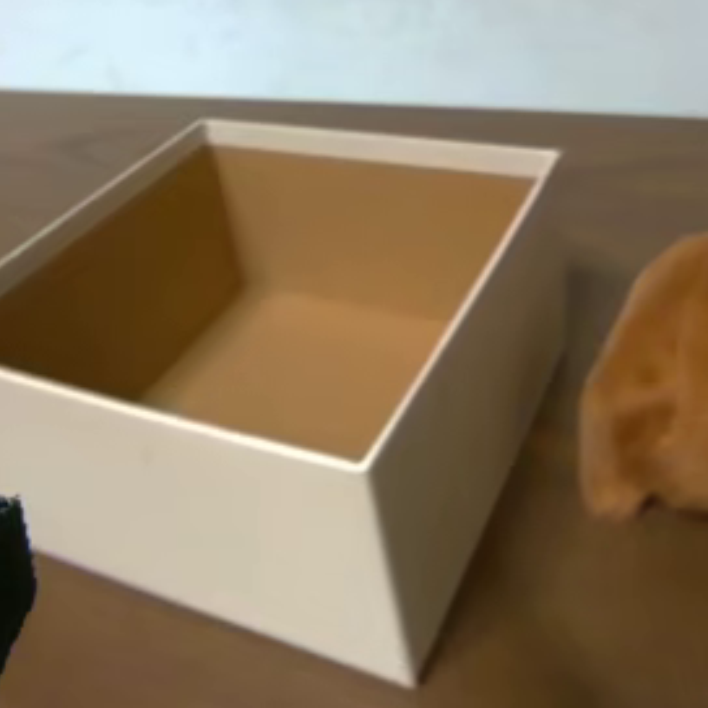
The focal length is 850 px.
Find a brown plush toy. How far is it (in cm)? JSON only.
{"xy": [696, 425], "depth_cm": 28.2}
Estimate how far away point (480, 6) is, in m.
0.612
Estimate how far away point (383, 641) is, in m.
0.259
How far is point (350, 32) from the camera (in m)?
0.658
